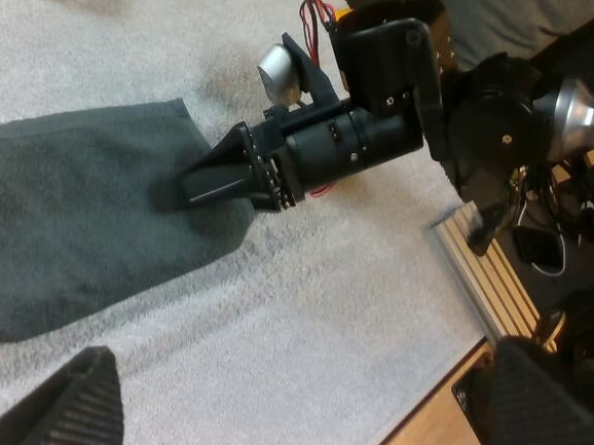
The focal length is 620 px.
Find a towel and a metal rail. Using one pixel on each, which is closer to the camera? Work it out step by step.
Towel: at (60, 209), depth: about 43.5 cm
Metal rail: at (491, 280), depth: about 66.5 cm
Depths: 43.5 < 66.5
Answer: towel
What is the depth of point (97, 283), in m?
0.43
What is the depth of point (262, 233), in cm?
53.1
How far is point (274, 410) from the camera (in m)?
0.48
